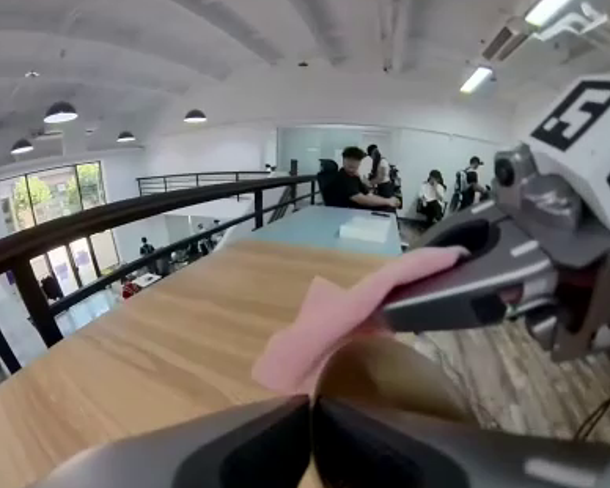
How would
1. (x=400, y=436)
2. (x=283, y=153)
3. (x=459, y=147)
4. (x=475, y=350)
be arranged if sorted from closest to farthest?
(x=400, y=436), (x=475, y=350), (x=459, y=147), (x=283, y=153)

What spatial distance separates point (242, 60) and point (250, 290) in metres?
6.21

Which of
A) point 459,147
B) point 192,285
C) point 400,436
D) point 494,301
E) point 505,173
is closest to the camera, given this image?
point 400,436

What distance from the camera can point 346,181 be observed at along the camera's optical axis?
2.49 meters

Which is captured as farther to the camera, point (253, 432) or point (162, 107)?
point (162, 107)

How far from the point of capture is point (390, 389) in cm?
13.0

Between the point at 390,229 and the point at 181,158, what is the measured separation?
22.456 feet

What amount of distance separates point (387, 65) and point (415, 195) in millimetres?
2969

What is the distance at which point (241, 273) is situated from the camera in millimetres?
819

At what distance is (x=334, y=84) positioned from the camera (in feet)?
16.66

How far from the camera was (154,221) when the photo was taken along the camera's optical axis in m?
6.86

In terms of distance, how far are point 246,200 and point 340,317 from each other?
21.014ft

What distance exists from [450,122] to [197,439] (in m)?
6.41

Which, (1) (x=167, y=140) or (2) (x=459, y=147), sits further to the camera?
(1) (x=167, y=140)

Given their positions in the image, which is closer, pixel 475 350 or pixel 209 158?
pixel 475 350

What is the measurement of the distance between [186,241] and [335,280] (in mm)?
746

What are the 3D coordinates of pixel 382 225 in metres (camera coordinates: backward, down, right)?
(-1.437, -0.118, 0.480)

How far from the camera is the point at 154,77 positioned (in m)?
4.62

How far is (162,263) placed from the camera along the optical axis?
619.3 cm

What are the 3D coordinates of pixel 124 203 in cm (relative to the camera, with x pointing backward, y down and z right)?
(-74.2, -16.1, -64.2)

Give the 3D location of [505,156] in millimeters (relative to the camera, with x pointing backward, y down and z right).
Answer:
(-122, -60, 126)

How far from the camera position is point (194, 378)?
37.2cm

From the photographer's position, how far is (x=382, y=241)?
1.23 m
